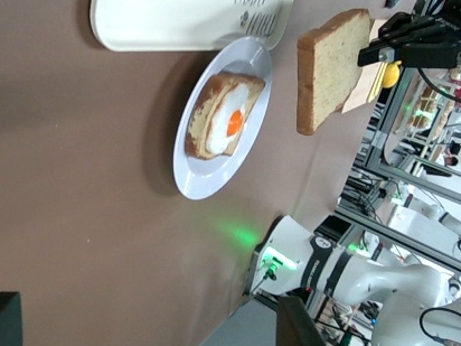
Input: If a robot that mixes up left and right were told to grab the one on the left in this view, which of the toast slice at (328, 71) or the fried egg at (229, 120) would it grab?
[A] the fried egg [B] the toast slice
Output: [B]
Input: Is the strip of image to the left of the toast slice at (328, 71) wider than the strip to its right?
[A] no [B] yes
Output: [B]
